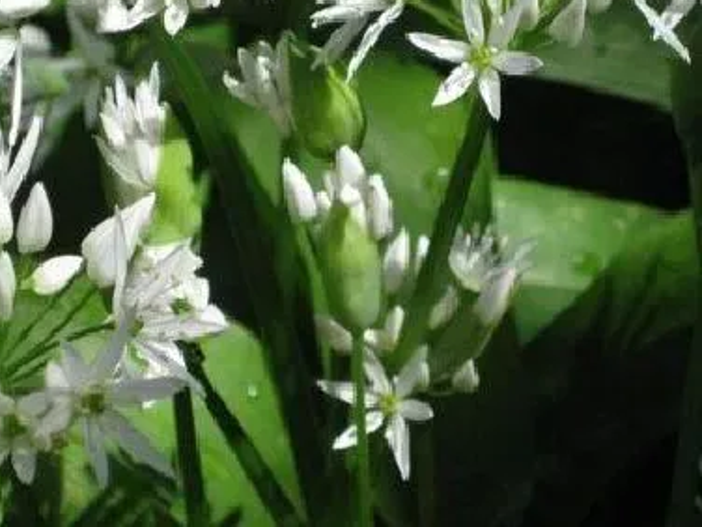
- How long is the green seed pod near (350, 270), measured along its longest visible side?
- around 14mm
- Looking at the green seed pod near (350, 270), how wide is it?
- around 7mm
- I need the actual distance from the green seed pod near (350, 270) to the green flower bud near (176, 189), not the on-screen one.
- around 30mm
